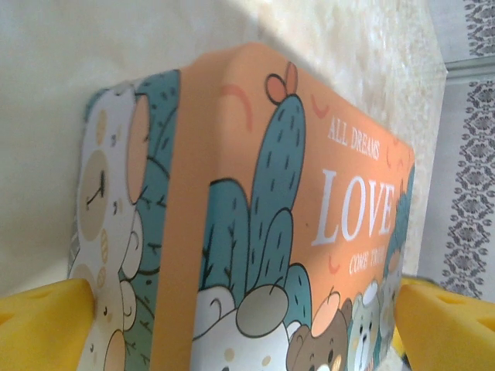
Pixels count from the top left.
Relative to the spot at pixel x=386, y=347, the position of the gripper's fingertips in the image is higher.
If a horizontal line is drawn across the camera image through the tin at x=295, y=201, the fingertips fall below it.
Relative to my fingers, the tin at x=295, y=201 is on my right.
